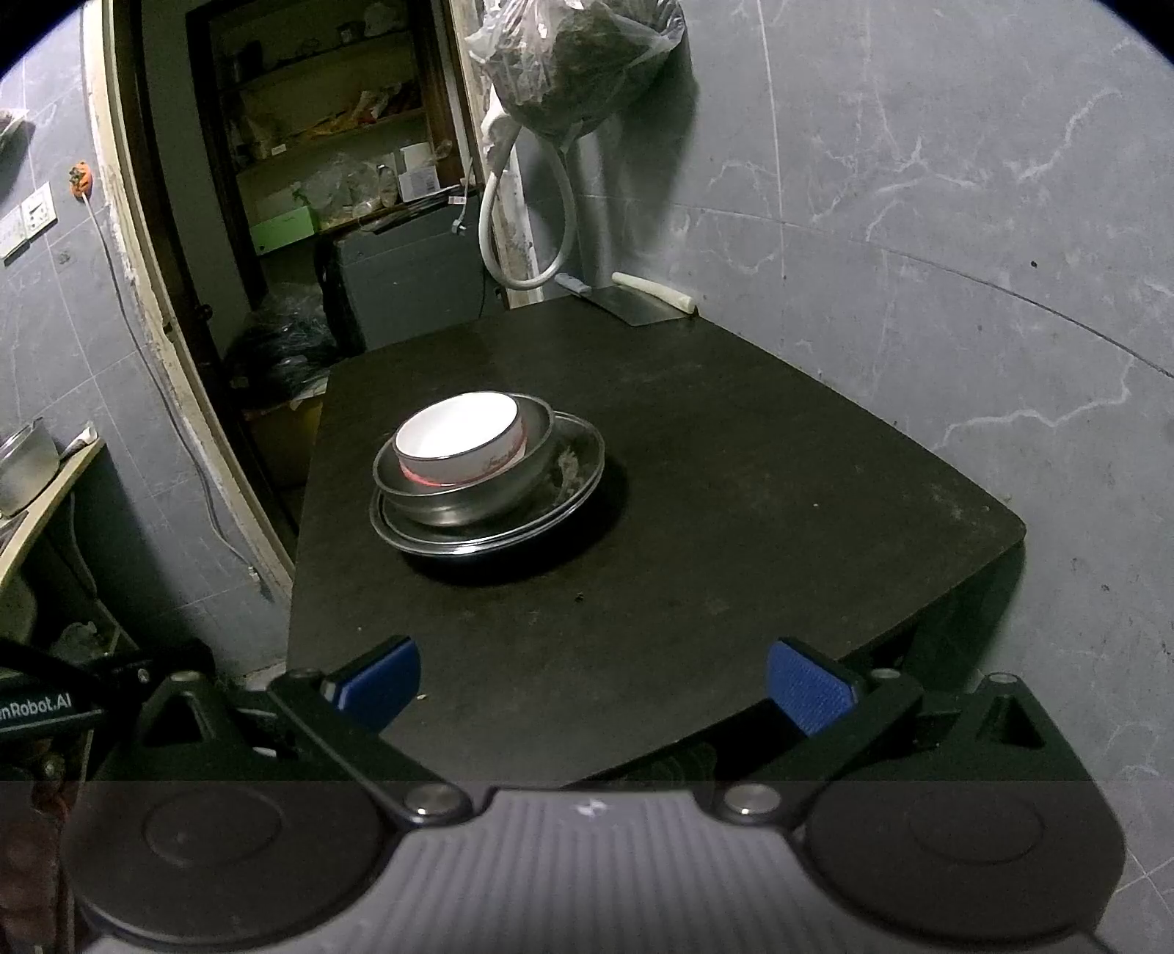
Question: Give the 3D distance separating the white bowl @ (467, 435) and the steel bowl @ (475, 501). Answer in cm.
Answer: approximately 4.2 cm

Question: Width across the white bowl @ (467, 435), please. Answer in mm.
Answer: approximately 81 mm

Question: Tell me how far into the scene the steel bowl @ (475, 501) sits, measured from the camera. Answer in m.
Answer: approximately 0.318 m

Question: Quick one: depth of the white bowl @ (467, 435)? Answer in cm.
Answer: approximately 32.7 cm

